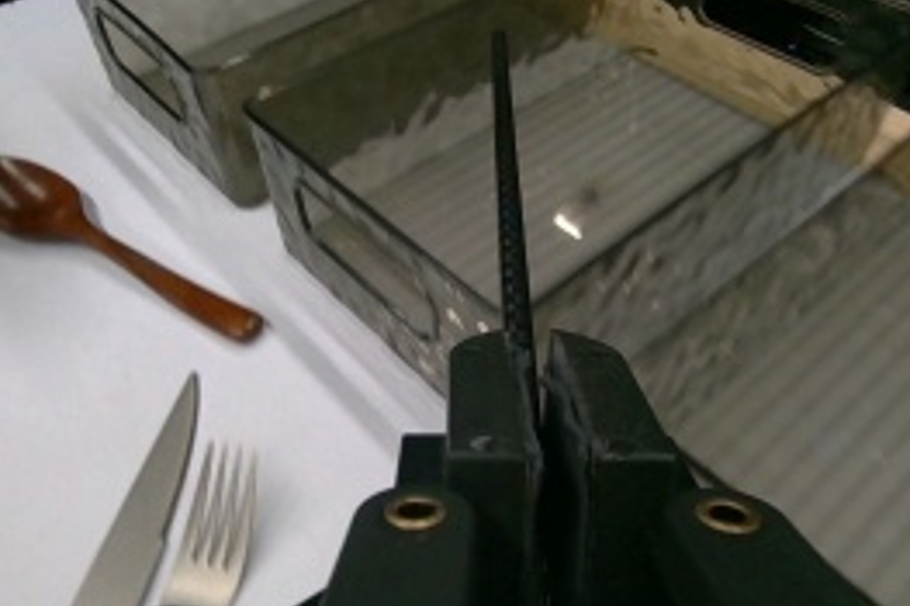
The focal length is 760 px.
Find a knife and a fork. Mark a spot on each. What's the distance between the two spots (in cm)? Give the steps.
Knife: pixel (126, 566), depth ≈ 25.1 cm
Fork: pixel (205, 569), depth ≈ 24.9 cm
Offset in the image plane ≈ 2.7 cm
Depth offset = 25.1 - 24.9 = 0.2 cm
Straight-line distance = √(offset in the image plane² + depth offset²) = √(2.7² + 0.2²) = 2.7 cm
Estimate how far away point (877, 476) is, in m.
0.266
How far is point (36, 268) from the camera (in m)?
0.347
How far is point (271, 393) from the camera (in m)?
0.296
